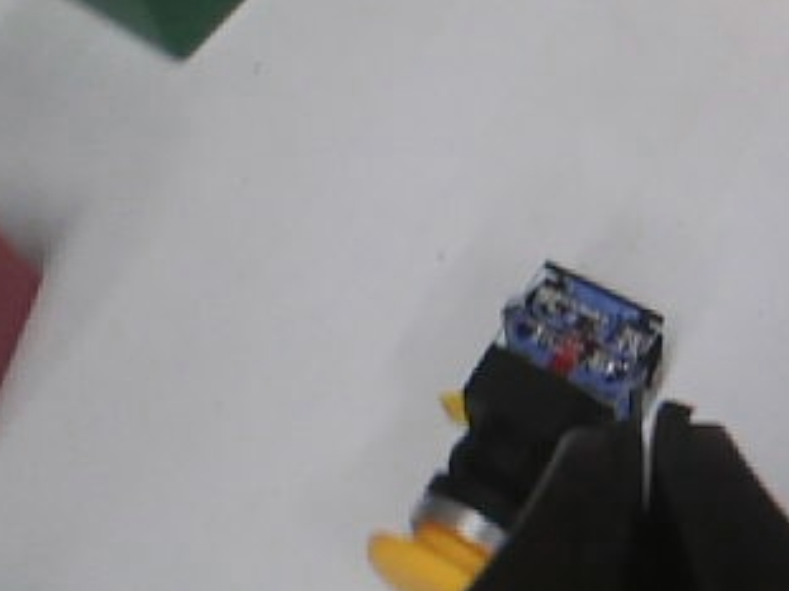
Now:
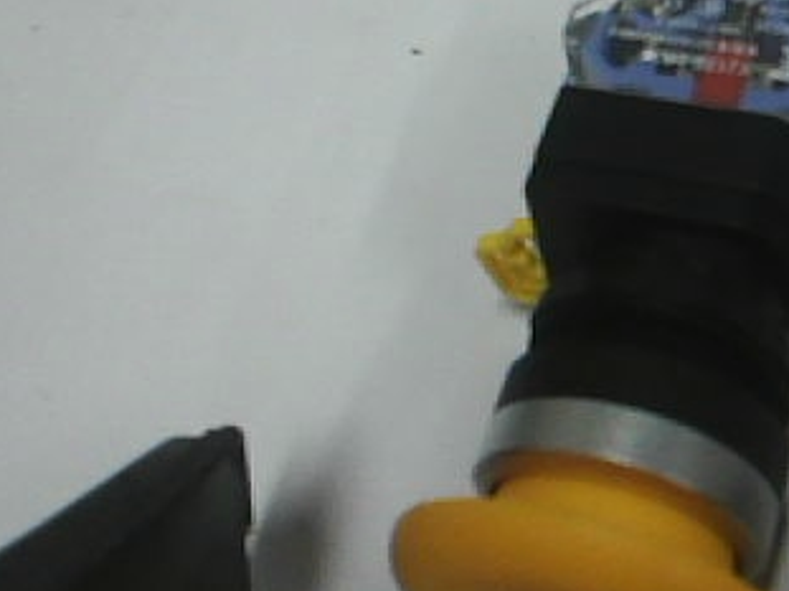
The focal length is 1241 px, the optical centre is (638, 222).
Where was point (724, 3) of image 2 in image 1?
[577, 317]
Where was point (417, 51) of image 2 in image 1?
[441, 256]
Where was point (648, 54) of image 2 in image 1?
[535, 336]
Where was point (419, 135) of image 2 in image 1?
[431, 307]
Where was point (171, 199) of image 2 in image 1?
[297, 307]
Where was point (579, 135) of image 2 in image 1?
[491, 374]
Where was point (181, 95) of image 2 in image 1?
[314, 246]
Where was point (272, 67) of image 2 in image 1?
[365, 243]
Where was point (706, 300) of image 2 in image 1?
[522, 470]
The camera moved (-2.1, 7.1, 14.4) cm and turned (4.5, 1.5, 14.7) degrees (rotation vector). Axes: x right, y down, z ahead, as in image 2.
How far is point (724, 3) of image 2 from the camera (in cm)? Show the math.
Match in image 1: (577, 317)
Lens distortion: small
Corrected for the turn = (577, 317) rotated by (-4.5, -1.5, -14.7) degrees = (583, 432)
Parallax in y = 432 − 3 = 429 px
Pixels from centre = 432 − 222 = 210 px
Depth = (focal length × move down − pixels from centre × move ahead) / parallax = (1241 × 7.1 − 210 × 14.4) / 429 = (8811.1 − 3024) / 429 = 5787.1 / 429 = 13.5 cm
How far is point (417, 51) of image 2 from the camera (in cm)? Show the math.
Match in image 1: (441, 256)
Lens distortion: small
Corrected for the turn = (441, 256) rotated by (-4.5, -1.5, -14.7) degrees = (434, 407)
Parallax in y = 407 − 51 = 356 px
Pixels from centre = 407 − 222 = 185 px
Depth = (focal length × move down − pixels from centre × move ahead) / parallax = (1241 × 7.1 − 185 × 14.4) / 356 = (8811.1 − 2664) / 356 = 6147.1 / 356 = 17.3 cm
